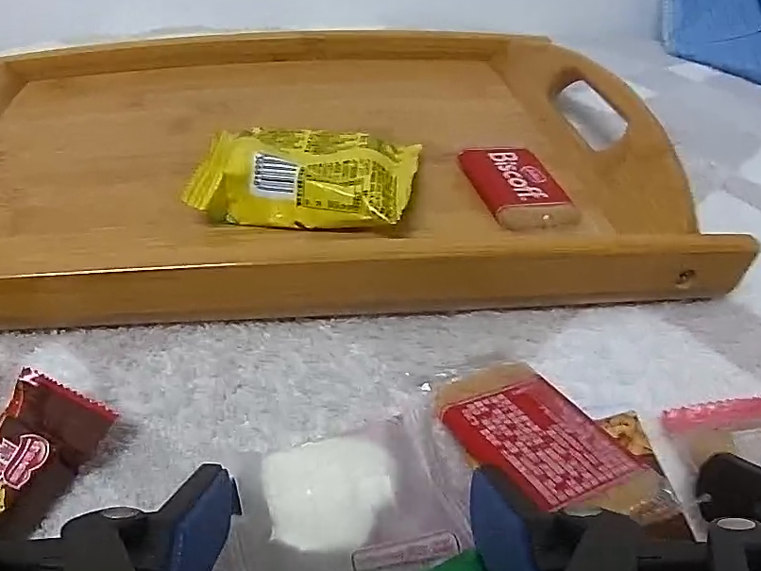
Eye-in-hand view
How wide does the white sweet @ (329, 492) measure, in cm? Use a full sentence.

Side to side, the width of the white sweet @ (329, 492) is about 3.5 cm.

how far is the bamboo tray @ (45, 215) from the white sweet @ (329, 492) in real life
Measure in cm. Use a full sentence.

A straight line from the white sweet @ (329, 492) to the bamboo tray @ (45, 215) would be 17.4 cm long.

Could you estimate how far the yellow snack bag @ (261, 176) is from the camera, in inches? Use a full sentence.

Relative to the camera, the yellow snack bag @ (261, 176) sits at a depth of 10.2 in.

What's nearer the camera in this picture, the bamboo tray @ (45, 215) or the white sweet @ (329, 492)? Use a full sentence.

Depth-wise, of the bamboo tray @ (45, 215) and the white sweet @ (329, 492), the nearer is the white sweet.

